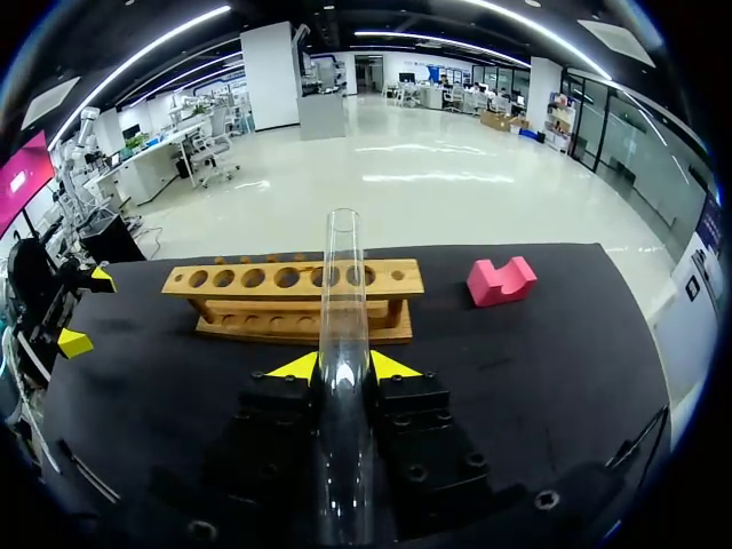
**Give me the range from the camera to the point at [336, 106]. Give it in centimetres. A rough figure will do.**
Depth: 299 centimetres.

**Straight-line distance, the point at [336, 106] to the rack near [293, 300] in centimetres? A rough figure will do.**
Around 367 centimetres, point to point.

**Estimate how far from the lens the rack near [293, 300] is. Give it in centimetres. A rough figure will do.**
I'd estimate 18 centimetres.

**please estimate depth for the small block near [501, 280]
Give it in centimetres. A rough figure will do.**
About 23 centimetres from the camera.

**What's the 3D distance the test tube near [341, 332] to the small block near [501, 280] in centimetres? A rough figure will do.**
That's roughly 22 centimetres.

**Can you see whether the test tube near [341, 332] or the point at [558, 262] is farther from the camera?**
Farther: the point at [558, 262]

